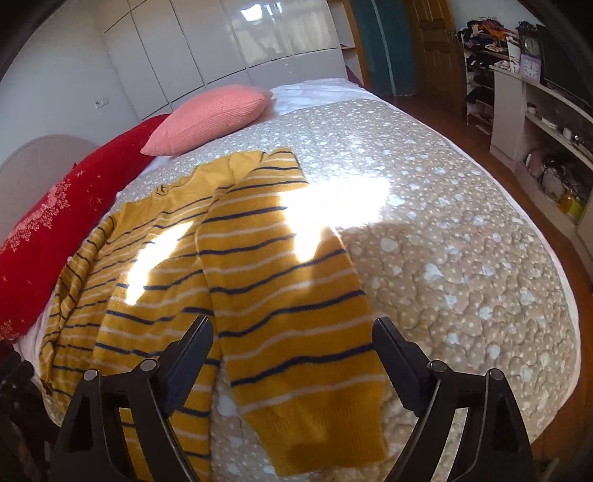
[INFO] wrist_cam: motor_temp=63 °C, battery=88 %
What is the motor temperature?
63 °C
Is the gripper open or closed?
It is open.
From the camera, how far is the surface at x=408, y=221?
19.4 centimeters
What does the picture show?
A bedroom with a striped yellow sweater lying on a bed, red and pink pillows beside it, and black gripper fingers in the foreground.
I'd like the distance from the camera to the surface at x=191, y=374.
7.5 centimeters
Compare the depth of the spot at pixel x=322, y=419 and the bed at pixel x=445, y=223; which is closer to the camera?
The spot at pixel x=322, y=419
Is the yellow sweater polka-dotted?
No, the yellow sweater is striped.
